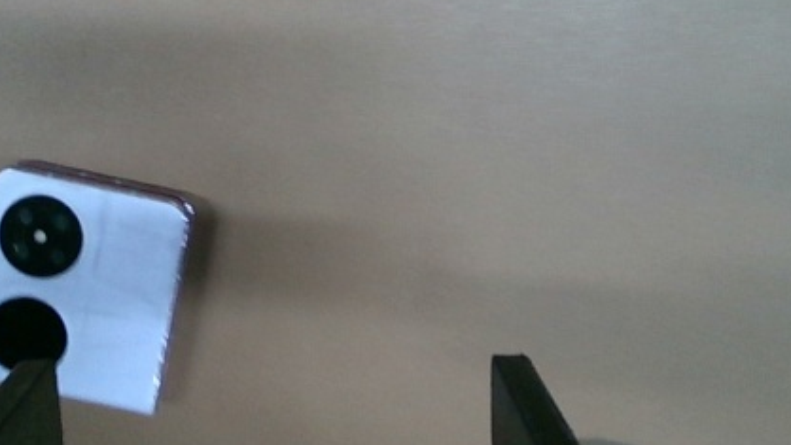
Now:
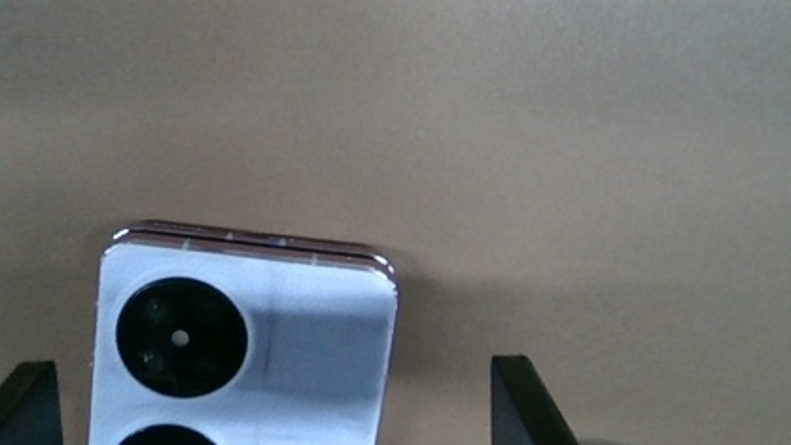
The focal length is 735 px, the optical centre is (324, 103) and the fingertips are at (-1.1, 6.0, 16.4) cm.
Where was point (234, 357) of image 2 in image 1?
[74, 253]
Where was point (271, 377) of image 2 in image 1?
[98, 270]
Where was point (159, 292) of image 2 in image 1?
[29, 204]
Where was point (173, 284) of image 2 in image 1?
[38, 200]
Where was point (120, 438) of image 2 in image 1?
out of view
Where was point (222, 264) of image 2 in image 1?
[71, 189]
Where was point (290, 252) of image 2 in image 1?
[120, 188]
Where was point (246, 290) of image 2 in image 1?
[86, 208]
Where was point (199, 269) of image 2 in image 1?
[56, 191]
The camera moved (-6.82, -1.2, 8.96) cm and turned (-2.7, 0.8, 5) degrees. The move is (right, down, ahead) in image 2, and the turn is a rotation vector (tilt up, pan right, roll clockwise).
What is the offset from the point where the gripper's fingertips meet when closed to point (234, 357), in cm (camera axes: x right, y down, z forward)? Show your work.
Match in image 1: (74, 253)
Lens distortion: small
With the camera's turn undone = (74, 253) rotated by (2.7, -0.8, -5) degrees = (77, 239)
Shift in x = 77 − 234 = -157 px
Pixels from centre = 77 − 324 = -247 px
Depth = (focal length × move right − pixels from centre × move ahead) / shift = (735 × (-6.82) − (-247) × 8.96) / (-157) = (-5012.7 − (-2213.12)) / (-157) = -2799.58 / (-157) = 17.8 cm
Right of the camera = (x − centre x) × depth / focal length = (234 − 324) × 17.8 / 735 = -2.2 cm
Down from the camera = (y − centre y) × depth / focal length = (357 − 103) × 17.8 / 735 = 6.2 cm
From the fingertips = (right, down, depth) − fingertips = (-2.2, 6.2, 17.8) − (-1.1, 6.0, 16.4) = (-1.1, 0.2, 1.4) cm
If I closed now, would that point be between the fingertips? maybe
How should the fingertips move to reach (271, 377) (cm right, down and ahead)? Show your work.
Match in image 1: (98, 270)
Lens distortion: small
With the camera's turn undone = (98, 270) rotated by (2.7, -0.8, -5) degrees = (103, 254)
Shift in x = 103 − 271 = -168 px
Pixels from centre = 103 − 324 = -221 px
Depth = (focal length × move right − pixels from centre × move ahead) / shift = (735 × (-6.82) − (-221) × 8.96) / (-168) = (-5012.7 − (-1980.16)) / (-168) = -3032.54 / (-168) = 18.1 cm
Right of the camera = (x − centre x) × depth / focal length = (271 − 324) × 18.1 / 735 = -1.3 cm
Down from the camera = (y − centre y) × depth / focal length = (377 − 103) × 18.1 / 735 = 6.7 cm
From the fingertips = (right, down, depth) − fingertips = (-1.3, 6.7, 18.1) − (-1.1, 6.0, 16.4) = (-0.2, 0.7, 1.7) cm
If I closed now, would that point be between the fingertips? no
